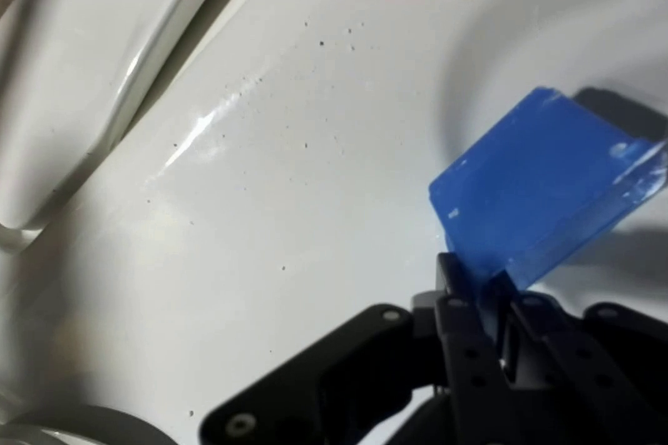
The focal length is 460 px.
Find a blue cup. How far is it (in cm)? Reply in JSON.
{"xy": [536, 181], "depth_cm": 15.3}
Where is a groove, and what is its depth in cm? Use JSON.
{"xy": [166, 71], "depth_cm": 22.5}
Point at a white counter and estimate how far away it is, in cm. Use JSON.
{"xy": [284, 206], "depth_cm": 21.9}
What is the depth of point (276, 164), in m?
0.214
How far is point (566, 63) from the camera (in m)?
0.187
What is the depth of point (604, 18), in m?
0.181
